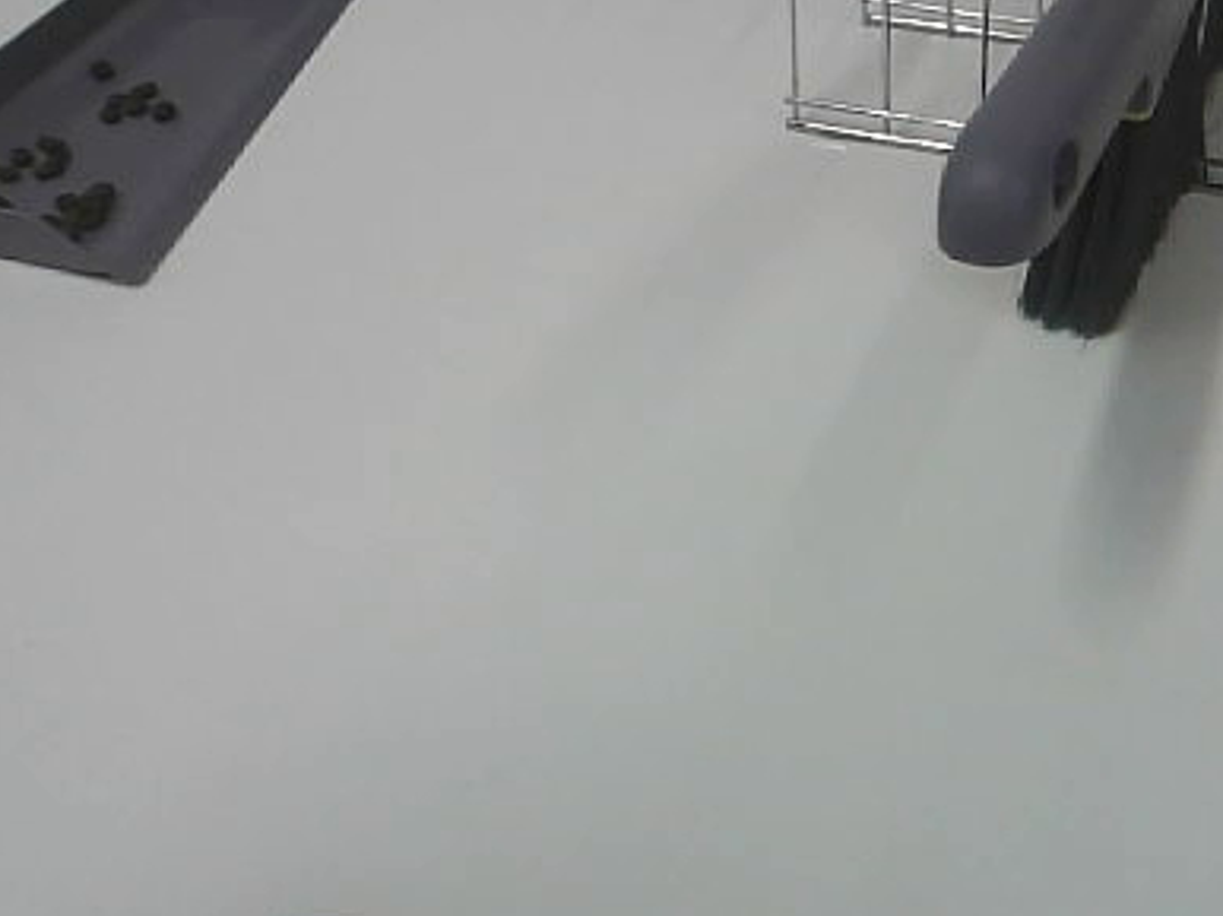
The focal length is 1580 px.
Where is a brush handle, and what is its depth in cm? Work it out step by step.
Pixel: (1094, 58)
Edges: (1028, 41), (1135, 116)
Size in pixels = sqrt((1135 - 1028)^2 + (116 - 41)^2) = 131 px
True size ≈ 3.3 cm
Distance = focal length * true size / size in pixels = 1580 * 3.3 / 131 = 39.8 cm
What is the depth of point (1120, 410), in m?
0.50
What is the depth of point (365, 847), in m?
0.40
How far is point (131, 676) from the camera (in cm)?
43.5
